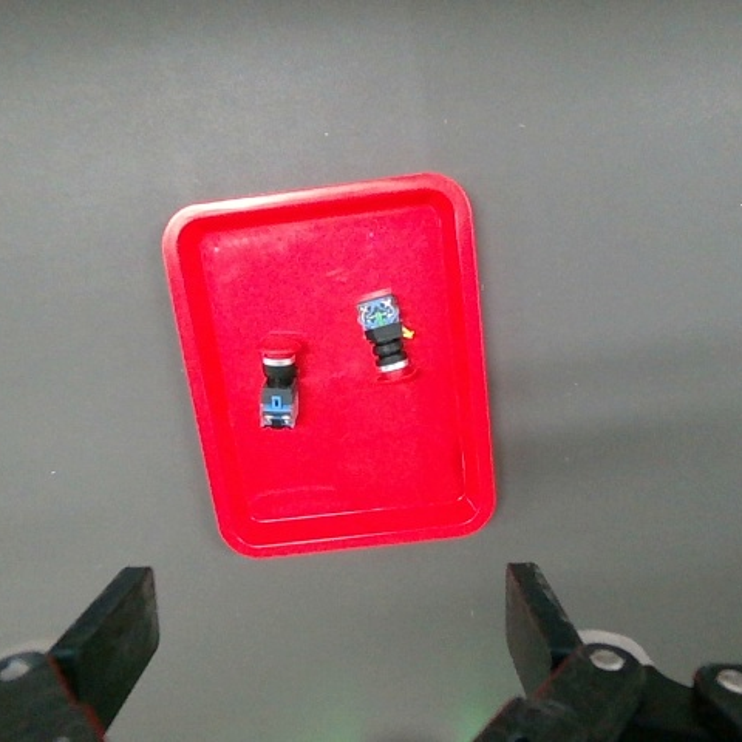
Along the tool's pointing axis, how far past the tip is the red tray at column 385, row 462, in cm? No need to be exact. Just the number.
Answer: 42
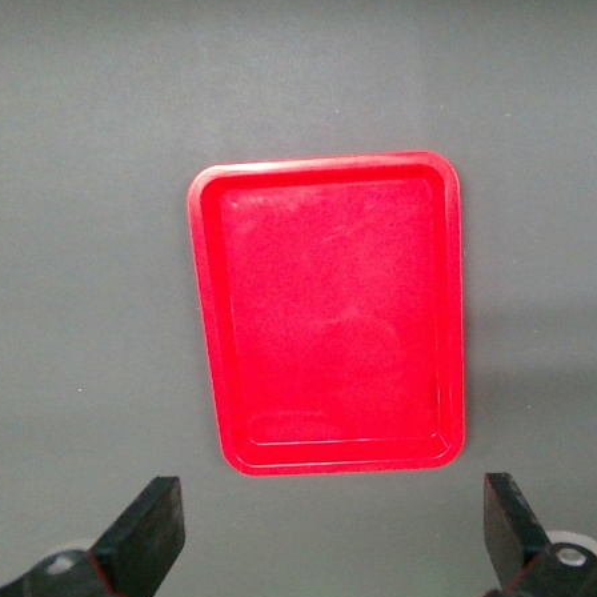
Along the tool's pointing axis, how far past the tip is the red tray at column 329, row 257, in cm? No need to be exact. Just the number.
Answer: 38
